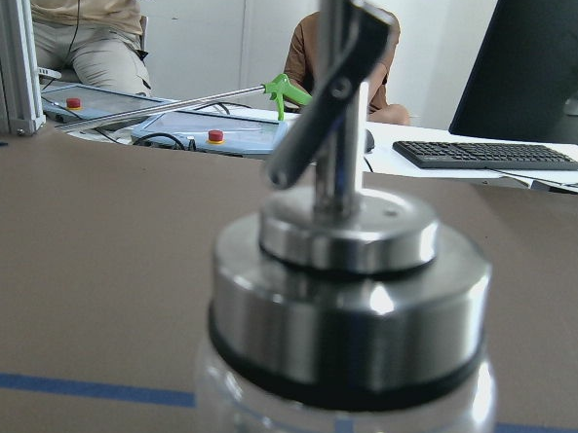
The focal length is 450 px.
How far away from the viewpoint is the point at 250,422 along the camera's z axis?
19.7 centimetres

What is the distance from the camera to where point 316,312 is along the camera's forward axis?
165 millimetres

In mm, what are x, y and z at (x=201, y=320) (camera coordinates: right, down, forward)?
(-61, 73, 315)

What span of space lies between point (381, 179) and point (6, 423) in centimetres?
48.4

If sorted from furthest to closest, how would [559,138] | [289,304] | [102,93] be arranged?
[102,93] > [559,138] > [289,304]

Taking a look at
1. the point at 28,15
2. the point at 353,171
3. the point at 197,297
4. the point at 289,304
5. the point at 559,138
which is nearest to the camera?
the point at 289,304

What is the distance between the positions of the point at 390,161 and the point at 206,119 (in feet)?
1.386

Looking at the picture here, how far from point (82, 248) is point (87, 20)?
1.377 meters

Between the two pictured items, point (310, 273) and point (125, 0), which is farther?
point (125, 0)

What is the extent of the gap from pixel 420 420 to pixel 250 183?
1.242 feet

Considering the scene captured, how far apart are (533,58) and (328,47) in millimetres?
608

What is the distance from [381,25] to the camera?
16.6 cm

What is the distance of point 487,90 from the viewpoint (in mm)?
674

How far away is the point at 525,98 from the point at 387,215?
2.006 ft

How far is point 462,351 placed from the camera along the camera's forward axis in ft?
0.654

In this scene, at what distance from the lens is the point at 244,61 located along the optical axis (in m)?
2.376

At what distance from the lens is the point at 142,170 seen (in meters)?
0.535

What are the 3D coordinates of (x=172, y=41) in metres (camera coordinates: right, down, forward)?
(-0.607, -0.912, 2.321)

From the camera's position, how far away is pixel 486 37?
63.3 centimetres

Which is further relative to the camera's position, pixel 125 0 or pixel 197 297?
pixel 125 0

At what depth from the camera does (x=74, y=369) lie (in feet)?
0.865

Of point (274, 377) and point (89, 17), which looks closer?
point (274, 377)

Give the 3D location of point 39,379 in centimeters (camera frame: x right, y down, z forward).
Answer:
(-14.1, 9.3, 25.4)
